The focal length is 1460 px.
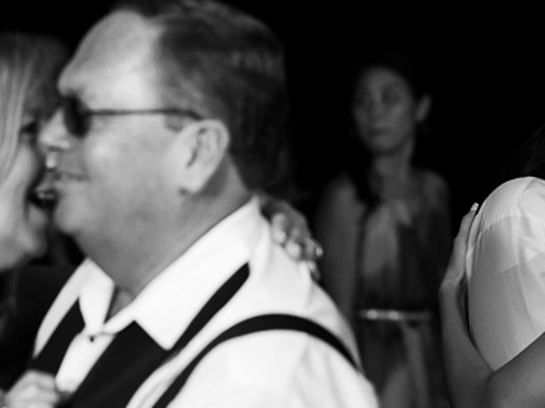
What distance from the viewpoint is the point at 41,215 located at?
209cm

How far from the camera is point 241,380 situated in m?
1.54

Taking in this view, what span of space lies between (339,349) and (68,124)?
0.45 meters

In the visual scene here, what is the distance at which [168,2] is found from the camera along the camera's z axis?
1.81 m

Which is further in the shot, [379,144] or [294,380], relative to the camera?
[379,144]

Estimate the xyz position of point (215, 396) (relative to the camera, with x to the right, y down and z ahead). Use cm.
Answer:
(-6, 20, 154)

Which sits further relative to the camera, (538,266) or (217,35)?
(538,266)

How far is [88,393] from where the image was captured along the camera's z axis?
1.76m

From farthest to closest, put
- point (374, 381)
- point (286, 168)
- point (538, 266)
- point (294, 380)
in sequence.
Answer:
point (374, 381)
point (538, 266)
point (286, 168)
point (294, 380)

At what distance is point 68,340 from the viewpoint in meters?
1.96

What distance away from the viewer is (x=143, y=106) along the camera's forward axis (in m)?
1.75

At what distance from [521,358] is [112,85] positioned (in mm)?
811

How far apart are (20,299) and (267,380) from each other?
79 centimetres

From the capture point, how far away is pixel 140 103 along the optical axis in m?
1.75

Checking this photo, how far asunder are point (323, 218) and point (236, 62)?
330cm

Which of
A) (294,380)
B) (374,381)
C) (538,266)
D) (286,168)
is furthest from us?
(374,381)

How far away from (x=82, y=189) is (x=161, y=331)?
216 millimetres

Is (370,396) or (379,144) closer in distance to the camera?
(370,396)

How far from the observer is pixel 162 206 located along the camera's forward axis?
1764 mm

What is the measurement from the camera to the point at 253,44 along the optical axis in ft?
5.93

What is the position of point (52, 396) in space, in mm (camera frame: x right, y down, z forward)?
(-253, 222, 1695)

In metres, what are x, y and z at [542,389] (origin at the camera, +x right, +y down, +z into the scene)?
(0.40, 0.28, 2.15)

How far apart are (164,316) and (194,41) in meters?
0.34
